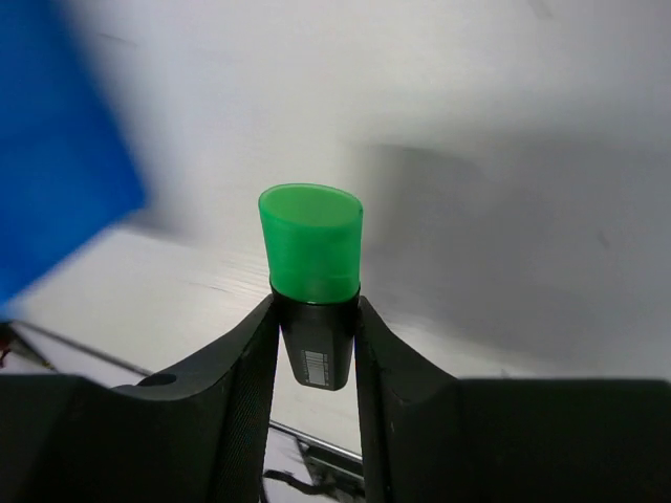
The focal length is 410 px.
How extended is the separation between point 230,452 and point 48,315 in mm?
489

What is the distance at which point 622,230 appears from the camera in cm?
12.9

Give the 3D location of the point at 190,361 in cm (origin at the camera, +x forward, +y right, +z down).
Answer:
(8.7, -3.1, 2.2)

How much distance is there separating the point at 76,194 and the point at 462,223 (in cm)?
16.3

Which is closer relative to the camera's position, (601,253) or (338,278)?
(338,278)

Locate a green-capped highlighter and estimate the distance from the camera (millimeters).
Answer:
(311,241), 105 millimeters

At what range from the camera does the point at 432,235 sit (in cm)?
16.2

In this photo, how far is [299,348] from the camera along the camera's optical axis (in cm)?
14.1

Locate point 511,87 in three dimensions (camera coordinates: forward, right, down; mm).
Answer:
(118, 51, -49)

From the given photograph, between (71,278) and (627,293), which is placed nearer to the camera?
(627,293)

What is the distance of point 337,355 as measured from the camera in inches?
5.60

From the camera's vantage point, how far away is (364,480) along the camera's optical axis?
7.5 cm

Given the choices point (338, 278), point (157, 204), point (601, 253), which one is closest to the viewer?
point (338, 278)

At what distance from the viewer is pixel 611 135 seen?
114 mm

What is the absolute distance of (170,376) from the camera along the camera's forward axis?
0.076m

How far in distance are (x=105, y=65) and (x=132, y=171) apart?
0.048 metres

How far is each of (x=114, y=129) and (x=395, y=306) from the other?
15.4 cm

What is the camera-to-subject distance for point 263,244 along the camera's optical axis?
0.211 meters
